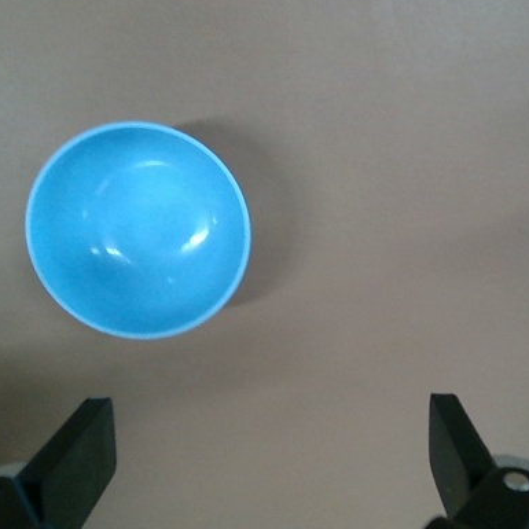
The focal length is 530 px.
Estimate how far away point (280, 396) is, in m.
0.405
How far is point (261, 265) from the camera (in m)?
0.388
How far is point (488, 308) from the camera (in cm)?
40.2
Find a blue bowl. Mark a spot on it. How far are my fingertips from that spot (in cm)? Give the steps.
Where the fingertips would meet: pixel (274, 406), depth ≈ 16.4 cm
Blue bowl: pixel (140, 227), depth ≈ 36.7 cm
Ahead = object depth − fingertip depth = 36.7 − 16.4 = 20.3 cm
Right of the fingertips ≈ -10.5 cm
Down from the fingertips ≈ -4.7 cm
Straight-line distance = √(ahead² + right² + down²) = √(20.3² + (-10.5)² + (-4.7)²) = 23.3 cm
